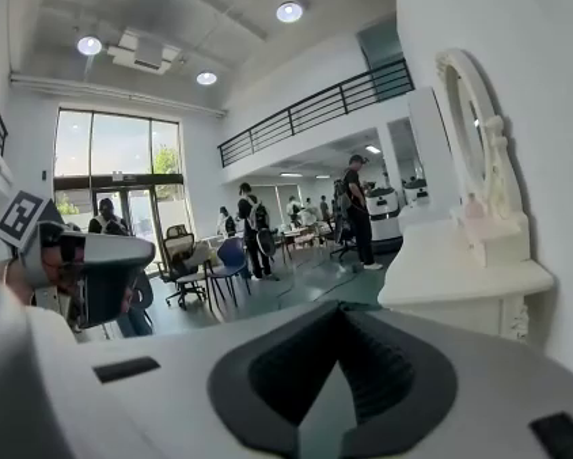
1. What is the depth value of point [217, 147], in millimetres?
Close to 6701 mm.
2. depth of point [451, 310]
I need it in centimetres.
About 41 cm from the camera.
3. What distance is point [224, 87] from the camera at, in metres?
Roughly 6.02 m.
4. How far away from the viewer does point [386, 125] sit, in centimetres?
Roughly 329 cm from the viewpoint.
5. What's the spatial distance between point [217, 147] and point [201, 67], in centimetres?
Close to 261 cm.
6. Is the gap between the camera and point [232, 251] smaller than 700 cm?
yes
